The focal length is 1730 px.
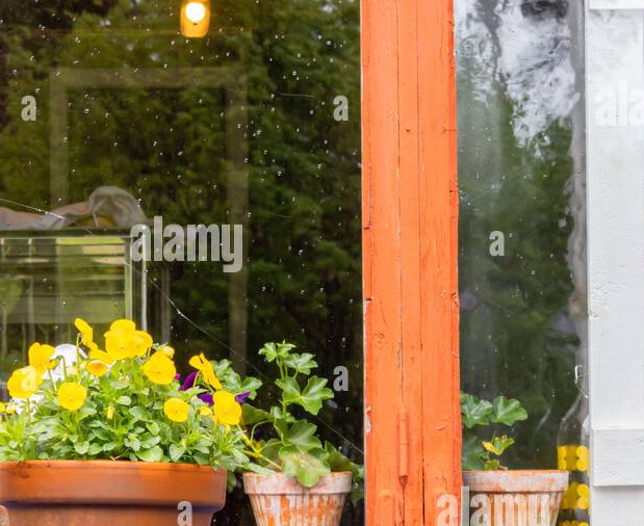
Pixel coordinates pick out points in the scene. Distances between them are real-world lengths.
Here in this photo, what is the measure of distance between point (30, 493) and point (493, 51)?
2.53 meters

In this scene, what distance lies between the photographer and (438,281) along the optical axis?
182 inches

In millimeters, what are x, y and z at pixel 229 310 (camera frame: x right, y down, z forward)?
(-266, 136, 4981)

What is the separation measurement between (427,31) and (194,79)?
1.04m

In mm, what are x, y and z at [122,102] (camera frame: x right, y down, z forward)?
(-619, -499, 5352)

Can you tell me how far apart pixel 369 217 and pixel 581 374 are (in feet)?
2.38

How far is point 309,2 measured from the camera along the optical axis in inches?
202

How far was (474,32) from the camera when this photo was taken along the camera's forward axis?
4789mm

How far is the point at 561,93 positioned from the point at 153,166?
1245 millimetres

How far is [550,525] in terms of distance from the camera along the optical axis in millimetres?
4668

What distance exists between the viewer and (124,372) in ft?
9.10

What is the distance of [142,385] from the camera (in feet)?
9.08

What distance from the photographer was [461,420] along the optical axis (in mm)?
4622

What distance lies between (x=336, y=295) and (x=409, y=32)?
74 centimetres

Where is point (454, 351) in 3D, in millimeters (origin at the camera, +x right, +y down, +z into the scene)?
(348, 235, 4612)

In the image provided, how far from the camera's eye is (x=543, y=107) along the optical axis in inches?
190

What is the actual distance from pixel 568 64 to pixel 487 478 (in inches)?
46.0

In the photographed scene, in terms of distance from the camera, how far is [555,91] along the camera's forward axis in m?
4.86
